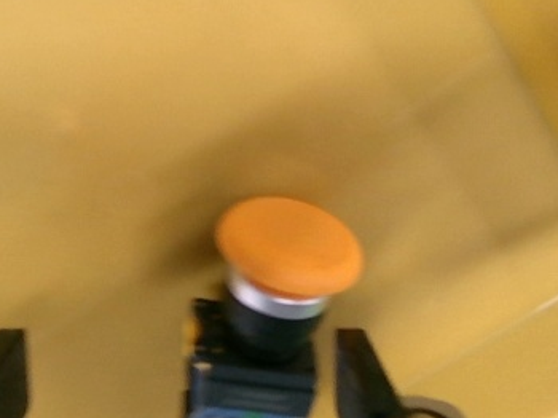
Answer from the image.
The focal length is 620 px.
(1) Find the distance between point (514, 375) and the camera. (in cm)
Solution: 21.5 cm
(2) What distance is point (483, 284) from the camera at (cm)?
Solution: 21.0 cm
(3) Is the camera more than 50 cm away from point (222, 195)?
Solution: no
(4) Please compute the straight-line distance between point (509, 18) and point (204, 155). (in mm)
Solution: 90 mm
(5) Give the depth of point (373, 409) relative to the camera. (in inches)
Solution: 4.9 in
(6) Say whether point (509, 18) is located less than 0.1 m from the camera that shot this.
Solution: no
